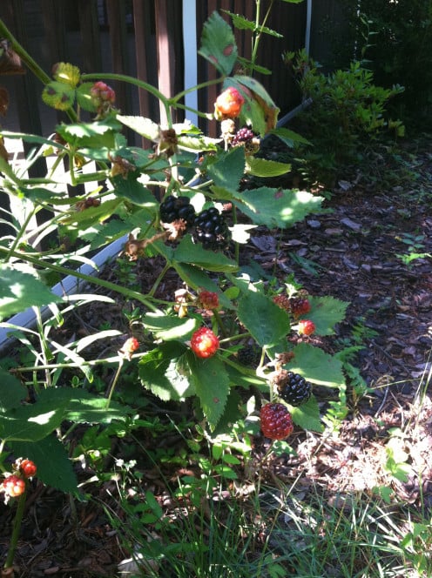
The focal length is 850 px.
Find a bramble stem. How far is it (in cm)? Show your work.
Pixel: (16, 529)
Opposite edges: (8, 567), (26, 482)
Apparent span = sqrt((26 - 8)**2 + (567 - 482)**2) = 87 px
True span ~ 5.7 cm
Distance = focal length * true span / apparent span = 850 * 5.7 / 87 = 55.7 cm
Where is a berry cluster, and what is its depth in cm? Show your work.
Pixel: (200, 222)
Opposite edges: (161, 203), (229, 240)
Apparent span = sqrt((229 - 161)**2 + (240 - 203)**2) = 77 px
True span ~ 4.4 cm
Distance = focal length * true span / apparent span = 850 * 4.4 / 77 = 48.6 cm
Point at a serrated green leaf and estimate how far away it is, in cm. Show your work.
Pixel: (277, 205)
Opposite edges: (236, 205), (320, 206)
Apparent span = sqrt((320 - 236)**2 + (206 - 205)**2) = 84 px
True span ~ 4.5 cm
Distance = focal length * true span / apparent span = 850 * 4.5 / 84 = 45.5 cm
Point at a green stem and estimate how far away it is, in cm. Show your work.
Pixel: (69, 364)
Opposite edges: (11, 371), (142, 355)
Apparent span = sqrt((142 - 11)**2 + (371 - 355)**2) = 132 px
True span ~ 8.9 cm
Distance = focal length * true span / apparent span = 850 * 8.9 / 132 = 57.3 cm
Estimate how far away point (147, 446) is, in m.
0.75
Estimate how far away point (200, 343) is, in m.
0.48
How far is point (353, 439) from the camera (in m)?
0.79
